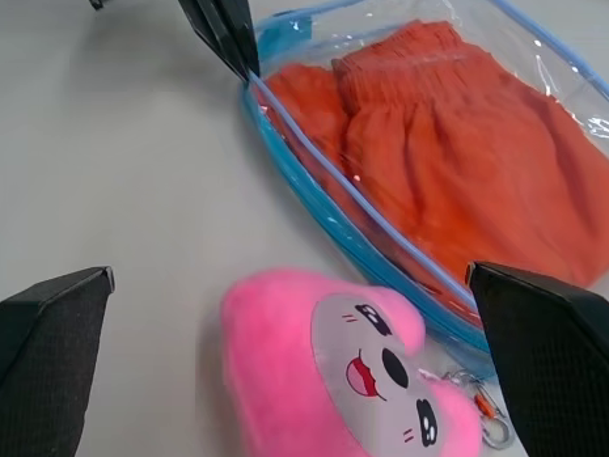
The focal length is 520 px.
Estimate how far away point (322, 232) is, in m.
0.27
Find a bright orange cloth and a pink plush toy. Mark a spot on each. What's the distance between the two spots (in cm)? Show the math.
Bright orange cloth: at (478, 166), depth ≈ 26.8 cm
Pink plush toy: at (352, 438), depth ≈ 15.0 cm
Difference in the image plane ≈ 12.7 cm
Depth difference = 26.8 − 15.0 = 11.8 cm
Distance = √(difference in the image plane² + depth difference²) = √(12.7² + 11.8²) = 17.3 cm
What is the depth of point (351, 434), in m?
0.15
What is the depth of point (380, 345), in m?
0.17
